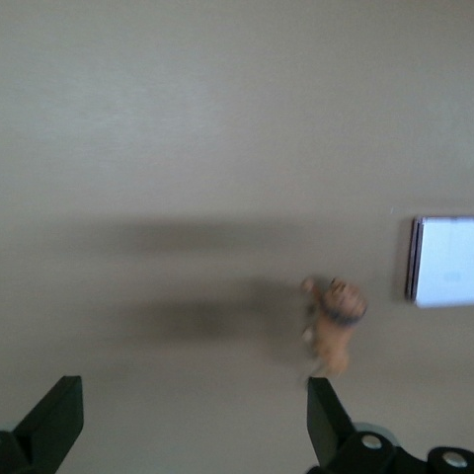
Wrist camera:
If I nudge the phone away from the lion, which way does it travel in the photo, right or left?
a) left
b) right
b
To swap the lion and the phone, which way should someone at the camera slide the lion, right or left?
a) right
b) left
a
